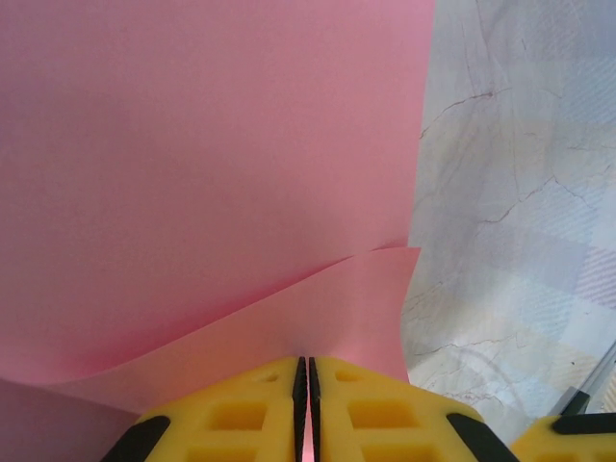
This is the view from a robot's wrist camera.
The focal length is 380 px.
Q1. In the camera's picture, would you move the gripper up or down to point at the paper near (317, 307)? Format: JSON
A1. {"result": "up"}

Q2. Lateral offset, tool tip to the paper near (317, 307) (cm)? Format: JSON Use signs: + is right.
A2. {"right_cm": 0.3}

Q3. Please tell me the depth of the paper near (317, 307) as seen from the camera. Answer in cm. Format: JSON
A3. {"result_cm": 9.1}

